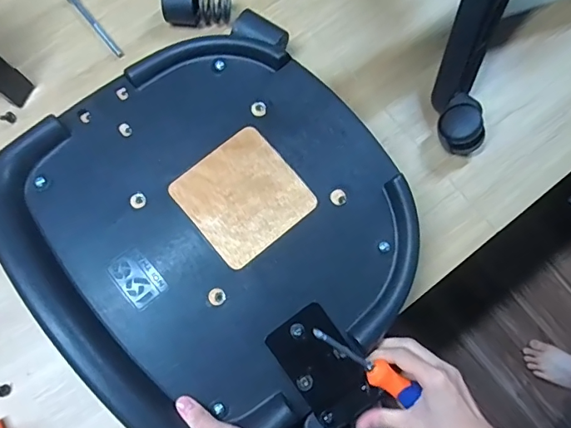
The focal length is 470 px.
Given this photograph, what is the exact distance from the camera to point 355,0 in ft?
2.255

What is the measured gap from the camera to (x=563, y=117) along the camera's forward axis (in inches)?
26.43

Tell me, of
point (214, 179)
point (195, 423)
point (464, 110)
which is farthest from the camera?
point (464, 110)

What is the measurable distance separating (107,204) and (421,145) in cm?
40.7

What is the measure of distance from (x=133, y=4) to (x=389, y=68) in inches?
15.06

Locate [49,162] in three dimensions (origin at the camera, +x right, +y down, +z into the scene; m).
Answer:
(-0.274, -0.059, 0.538)

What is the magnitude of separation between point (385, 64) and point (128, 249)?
42.8cm

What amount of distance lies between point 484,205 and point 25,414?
62.4 cm

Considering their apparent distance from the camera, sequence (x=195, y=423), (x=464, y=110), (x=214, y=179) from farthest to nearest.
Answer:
(x=464, y=110), (x=214, y=179), (x=195, y=423)

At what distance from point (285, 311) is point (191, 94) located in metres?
0.283

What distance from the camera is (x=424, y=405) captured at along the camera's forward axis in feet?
1.551

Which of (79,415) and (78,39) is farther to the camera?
(78,39)

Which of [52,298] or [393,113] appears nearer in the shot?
[52,298]

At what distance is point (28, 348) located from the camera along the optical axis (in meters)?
0.551

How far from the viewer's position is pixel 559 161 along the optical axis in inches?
25.51

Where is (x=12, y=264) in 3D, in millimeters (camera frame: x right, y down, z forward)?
(-278, 52, 462)

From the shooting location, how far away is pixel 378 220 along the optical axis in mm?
531

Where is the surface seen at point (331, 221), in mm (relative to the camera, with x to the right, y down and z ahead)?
(52, 9, 532)

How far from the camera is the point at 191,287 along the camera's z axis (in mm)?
495

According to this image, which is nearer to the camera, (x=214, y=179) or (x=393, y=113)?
(x=214, y=179)

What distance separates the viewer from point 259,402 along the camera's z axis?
48.2 cm

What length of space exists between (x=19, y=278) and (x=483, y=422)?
0.485 m

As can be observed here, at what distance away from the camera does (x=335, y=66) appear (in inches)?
26.59
